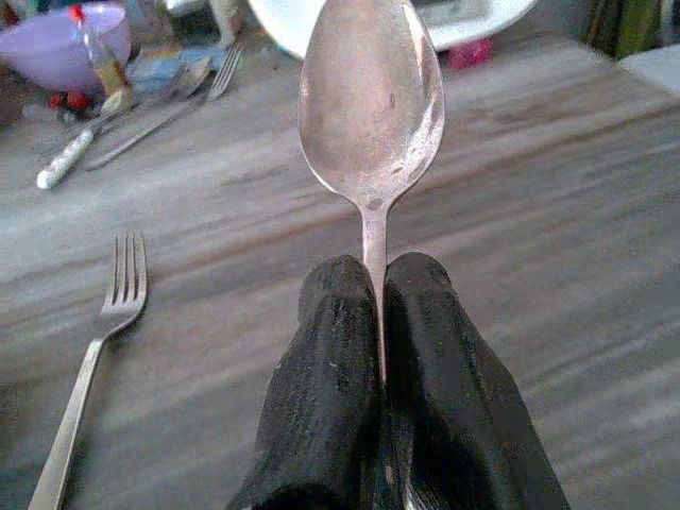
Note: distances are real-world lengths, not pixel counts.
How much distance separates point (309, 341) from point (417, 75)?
87 millimetres

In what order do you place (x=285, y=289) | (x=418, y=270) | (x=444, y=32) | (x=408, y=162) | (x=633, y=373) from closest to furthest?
1. (x=418, y=270)
2. (x=408, y=162)
3. (x=633, y=373)
4. (x=285, y=289)
5. (x=444, y=32)

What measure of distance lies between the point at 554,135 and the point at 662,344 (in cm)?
15.4

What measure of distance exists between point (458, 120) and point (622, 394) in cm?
20.8

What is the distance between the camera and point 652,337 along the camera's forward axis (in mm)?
156

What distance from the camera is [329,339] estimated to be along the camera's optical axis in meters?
0.07

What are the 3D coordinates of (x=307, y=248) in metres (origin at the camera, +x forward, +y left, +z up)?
(0.223, 0.015, 0.000)

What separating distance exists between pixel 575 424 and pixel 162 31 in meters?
0.59

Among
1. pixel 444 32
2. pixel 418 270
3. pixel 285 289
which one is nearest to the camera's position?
pixel 418 270

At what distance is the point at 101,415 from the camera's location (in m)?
0.17

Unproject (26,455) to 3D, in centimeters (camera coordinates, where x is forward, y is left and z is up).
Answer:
(16.1, 11.7, -7.9)

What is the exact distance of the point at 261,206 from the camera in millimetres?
256

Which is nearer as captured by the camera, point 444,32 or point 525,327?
point 525,327

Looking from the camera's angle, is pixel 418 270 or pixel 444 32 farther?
pixel 444 32

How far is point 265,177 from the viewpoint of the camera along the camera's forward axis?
28.1cm

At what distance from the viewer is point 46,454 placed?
6.30 inches

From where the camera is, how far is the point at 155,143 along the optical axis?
34.6cm

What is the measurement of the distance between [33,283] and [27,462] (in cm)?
11.3

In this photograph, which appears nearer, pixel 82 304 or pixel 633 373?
pixel 633 373

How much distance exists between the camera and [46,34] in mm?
472

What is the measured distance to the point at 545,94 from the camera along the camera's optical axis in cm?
30.5

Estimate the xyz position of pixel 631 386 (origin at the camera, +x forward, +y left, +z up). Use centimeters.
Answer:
(14.4, -10.2, -4.8)

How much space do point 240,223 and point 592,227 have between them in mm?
184
